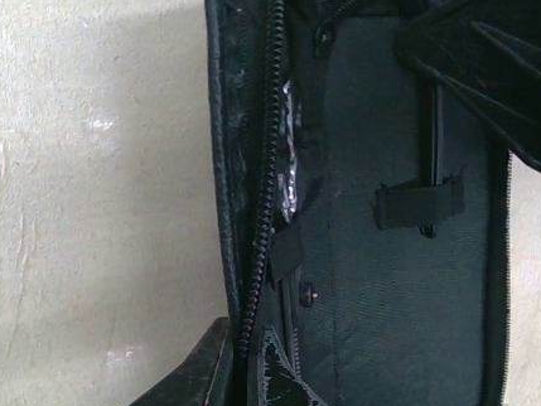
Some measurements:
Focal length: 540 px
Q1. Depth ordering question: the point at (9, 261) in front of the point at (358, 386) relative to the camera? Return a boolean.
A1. true

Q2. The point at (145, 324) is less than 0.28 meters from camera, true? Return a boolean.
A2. true

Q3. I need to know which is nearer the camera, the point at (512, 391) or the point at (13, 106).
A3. point at (13, 106)

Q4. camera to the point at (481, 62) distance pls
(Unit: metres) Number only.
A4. 0.180

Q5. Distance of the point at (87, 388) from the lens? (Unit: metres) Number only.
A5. 0.193

